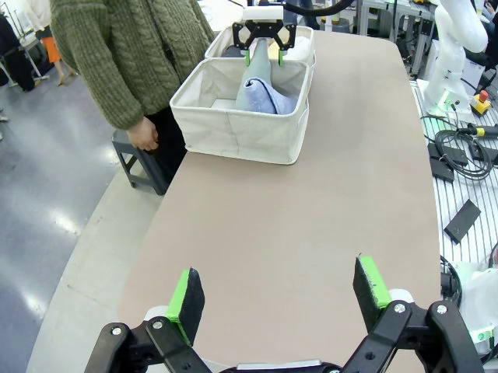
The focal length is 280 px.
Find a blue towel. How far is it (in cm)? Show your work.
Position in the image: (263, 99)
Opposite edges: (267, 113), (271, 86)
Size in the image = √((271 − 267)² + (113 − 86)²) = 27 px
Actual size ≈ 5.5 cm
Depth = focal length × actual size / size in the image = 280 × 5.5 / 27 = 57.0 cm
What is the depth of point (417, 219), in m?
0.508
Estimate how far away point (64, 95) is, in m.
2.821
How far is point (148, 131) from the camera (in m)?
0.759
